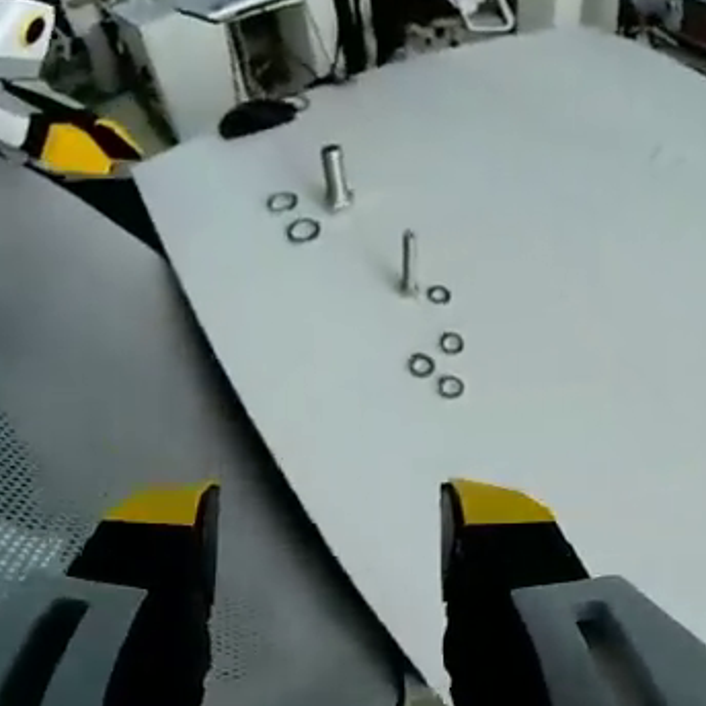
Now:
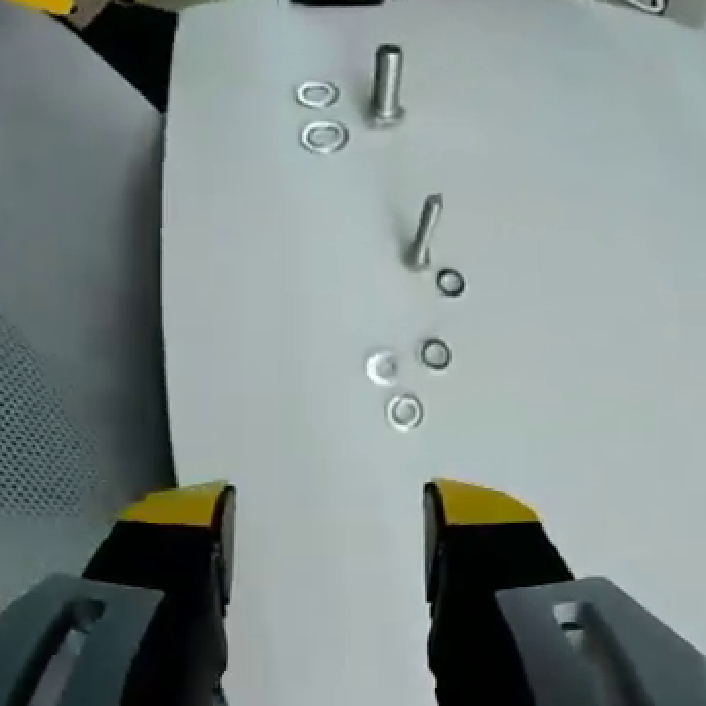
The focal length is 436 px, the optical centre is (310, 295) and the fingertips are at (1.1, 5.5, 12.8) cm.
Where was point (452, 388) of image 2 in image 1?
[477, 363]
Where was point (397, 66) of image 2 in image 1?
[339, 160]
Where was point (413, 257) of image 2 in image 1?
[405, 285]
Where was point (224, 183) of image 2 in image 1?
[241, 287]
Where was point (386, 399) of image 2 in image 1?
[432, 385]
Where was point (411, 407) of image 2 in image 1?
[452, 384]
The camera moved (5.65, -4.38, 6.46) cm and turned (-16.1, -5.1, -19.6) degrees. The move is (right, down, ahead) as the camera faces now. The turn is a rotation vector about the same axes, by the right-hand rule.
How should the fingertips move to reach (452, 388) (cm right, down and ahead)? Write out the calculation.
Match in image 1: (477, 363)
Lens distortion: small
Corrected for the turn = (477, 363) rotated by (16.1, 5.1, 19.6) degrees = (506, 302)
Disparity in y = 302 − 388 = -86 px
Pixels from centre = 302 − 295 = 7 px
Depth = (focal length × move down − pixels from centre × move ahead) ÷ disparity = (436 × (-4.38) − 7 × 6.46) ÷ (-86) = (-1909.68 − 45.22) ÷ (-86) = -1954.9 ÷ (-86) = 22.7 cm
Right of the camera ≈ 7.9 cm
Down from the camera ≈ 5.1 cm
From the fingertips = (right, down, depth) − fingertips = (7.9, 5.1, 22.7) − (1.1, 5.5, 12.8) = (6.8, -0.4, 9.9) cm
Is that point where the fingertips would close? no
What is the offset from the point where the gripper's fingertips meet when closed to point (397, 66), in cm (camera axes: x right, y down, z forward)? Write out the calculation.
Match in image 1: (339, 160)
Lens distortion: too large to triangulate
Estimated depth ≈ 26.7 cm
Right of the camera ≈ 6.0 cm
Down from the camera ≈ -15.8 cm
From the fingertips = (right, down, depth) − fingertips = (6.0, -15.8, 26.7) − (1.1, 5.5, 12.8) = (4.9, -21.3, 13.9) cm
Is that point where the fingertips would close? no
